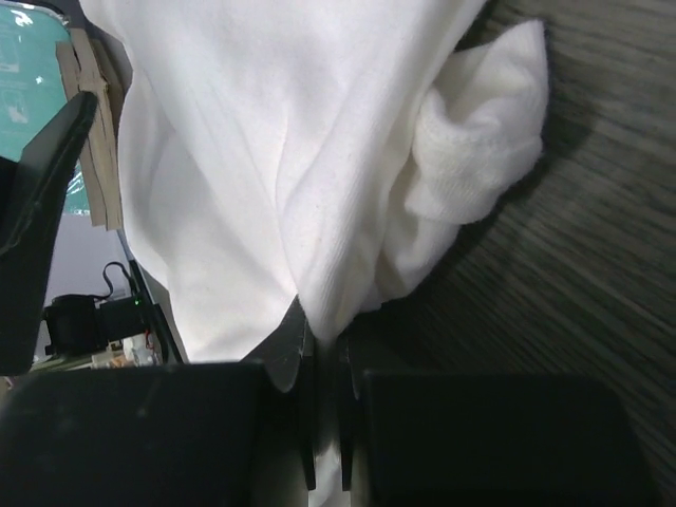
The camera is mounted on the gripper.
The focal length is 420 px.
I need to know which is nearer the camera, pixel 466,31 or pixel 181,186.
pixel 466,31
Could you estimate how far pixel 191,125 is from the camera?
5.8 inches
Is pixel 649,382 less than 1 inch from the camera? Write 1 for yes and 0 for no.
0
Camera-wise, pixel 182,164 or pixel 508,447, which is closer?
pixel 508,447
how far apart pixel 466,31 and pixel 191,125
4.0 inches
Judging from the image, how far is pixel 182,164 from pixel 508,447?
6.4 inches
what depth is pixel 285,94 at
4.0 inches
